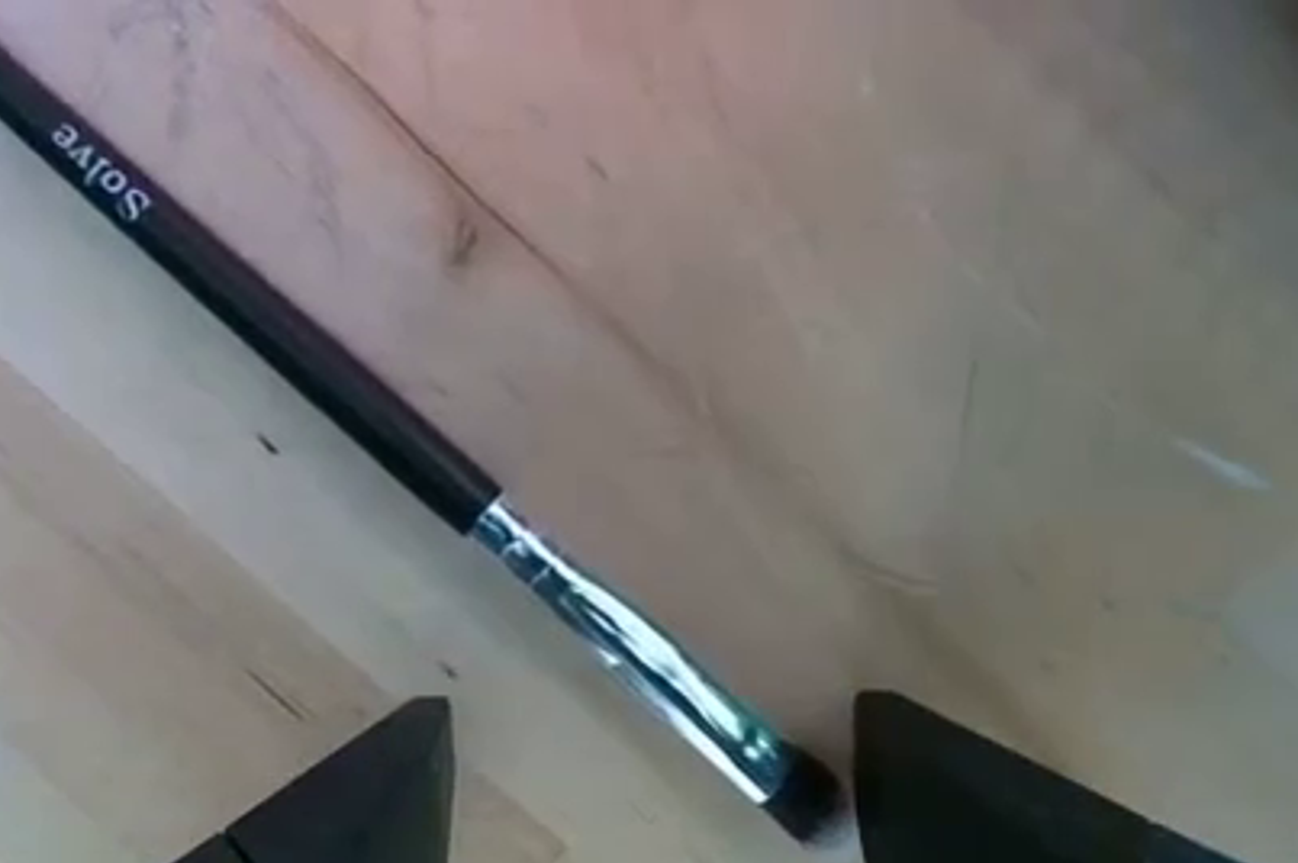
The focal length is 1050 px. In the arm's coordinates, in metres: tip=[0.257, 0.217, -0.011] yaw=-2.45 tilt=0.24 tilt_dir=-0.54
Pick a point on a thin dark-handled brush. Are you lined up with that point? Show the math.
Thin dark-handled brush: at (391, 436)
Spot straight below the gripper: (674, 753)
Gap right in the picture ≈ -0.027 m
Gap up in the picture ≈ 0.033 m
Picture right, in the arm's axes = (cos(yaw), sin(yaw)) = (cos(-2.45), sin(-2.45)) = (-0.770, -0.638)
Picture up, in the arm's axes = (-sin(yaw), cos(yaw)) = (0.638, -0.770)
Move = gap right × picture right + gap up × picture up = -0.027 × (-0.770, -0.638) + 0.033 × (0.638, -0.770) = (0.042, -0.008) m
Target = tip + move = (0.257, 0.217) + (0.042, -0.008) = (0.299, 0.209) m
Length of the move = √(0.042² + (-0.008)²) = 0.043 m
Lined up (within 0.02 m)? 0.043 ≥ 0.02, so no
